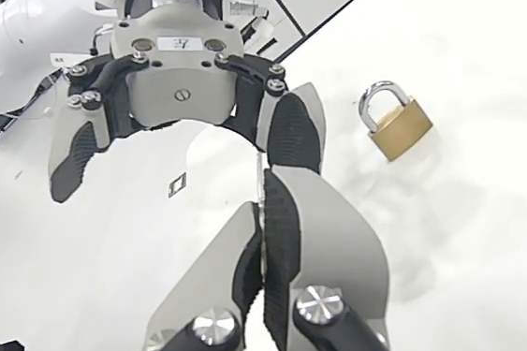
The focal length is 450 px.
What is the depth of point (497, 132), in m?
0.312
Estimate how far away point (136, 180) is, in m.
3.099
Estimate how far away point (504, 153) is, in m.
0.297
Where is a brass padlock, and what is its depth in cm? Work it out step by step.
Position in the image: (406, 124)
Endpoints: (370, 133), (413, 98)
Apparent size = sqrt((413 - 370)**2 + (133 - 98)**2) = 55 px
Real size ~ 4.2 cm
Distance = focal length * real size / apparent size = 450 * 4.2 / 55 = 34.4 cm
